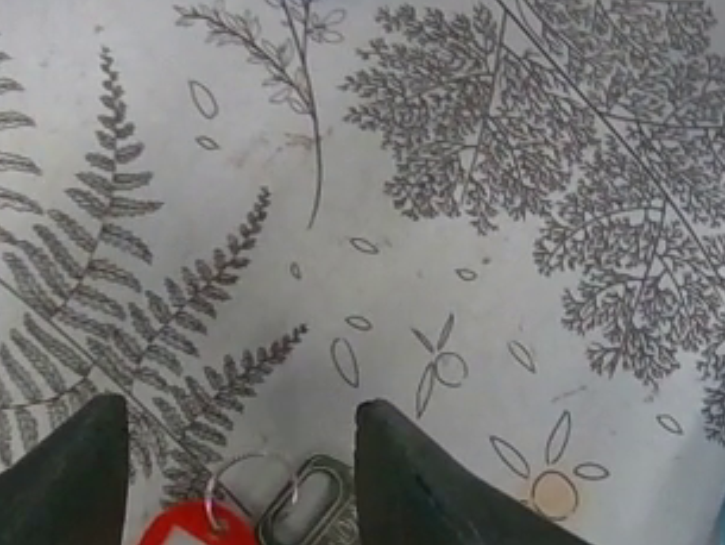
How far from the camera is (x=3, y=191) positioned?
173 mm

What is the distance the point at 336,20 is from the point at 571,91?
0.170 feet

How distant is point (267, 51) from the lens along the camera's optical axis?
19.1cm

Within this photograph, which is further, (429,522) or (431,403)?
(431,403)

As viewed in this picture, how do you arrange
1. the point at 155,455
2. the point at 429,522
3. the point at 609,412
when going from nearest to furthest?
the point at 429,522
the point at 155,455
the point at 609,412

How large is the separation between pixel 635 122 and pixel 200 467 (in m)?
0.116

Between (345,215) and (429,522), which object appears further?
(345,215)

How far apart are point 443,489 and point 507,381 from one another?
8.4cm

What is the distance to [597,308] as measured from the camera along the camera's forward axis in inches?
7.66

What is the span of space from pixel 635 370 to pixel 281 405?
0.236 feet

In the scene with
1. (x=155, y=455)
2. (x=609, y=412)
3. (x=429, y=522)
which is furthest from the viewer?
(x=609, y=412)

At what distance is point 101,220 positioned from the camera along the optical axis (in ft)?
0.577

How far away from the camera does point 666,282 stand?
0.199 meters

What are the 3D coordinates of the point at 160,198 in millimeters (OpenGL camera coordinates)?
(-40, 14, -180)

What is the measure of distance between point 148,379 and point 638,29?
0.129 meters

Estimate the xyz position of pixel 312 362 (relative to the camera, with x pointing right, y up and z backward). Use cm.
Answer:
(-1.0, -1.7, -17.9)

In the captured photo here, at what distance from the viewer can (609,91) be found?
206mm

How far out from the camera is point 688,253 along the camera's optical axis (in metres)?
0.202

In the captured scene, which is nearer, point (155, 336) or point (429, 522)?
point (429, 522)

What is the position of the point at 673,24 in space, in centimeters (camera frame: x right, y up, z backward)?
(6.7, 5.3, -21.3)

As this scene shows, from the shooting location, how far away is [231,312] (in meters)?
0.178

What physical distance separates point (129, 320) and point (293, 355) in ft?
0.105

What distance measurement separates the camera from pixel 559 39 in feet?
0.677
